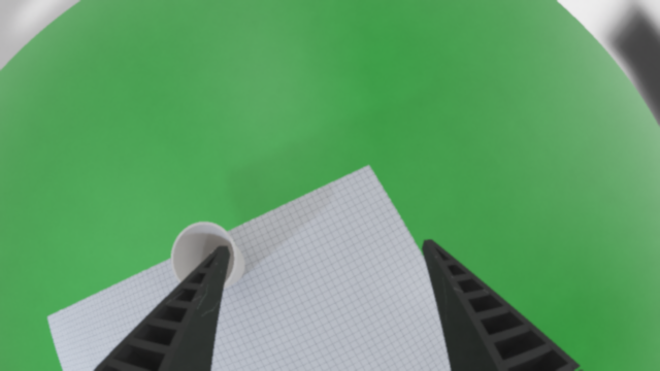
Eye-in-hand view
Operator: What lateral correction lines the TCP up with the cup?
Robot: Should be 17.0 centimeters to the left.
Operator: What's the distance from the claw tips to point (266, 295)?
Robot: The gap is 31.3 centimeters.
Operator: how should u move the fingers to reach point (312, 336) (side, height, depth)
Robot: That's 1.8 centimeters to the left, 29.1 centimeters down and 11.6 centimeters forward.
Operator: Where is the cup vertically relative to where my hand is pointing, in the wrist camera image?
Robot: Jog 19.0 centimeters down.
Operator: How much do the fingers need to go left or right to get in line with point (358, 217)?
Robot: That's 5.2 centimeters to the right.
Operator: What forward advance puts the fingertips level with the cup?
Robot: 19.1 centimeters ahead.
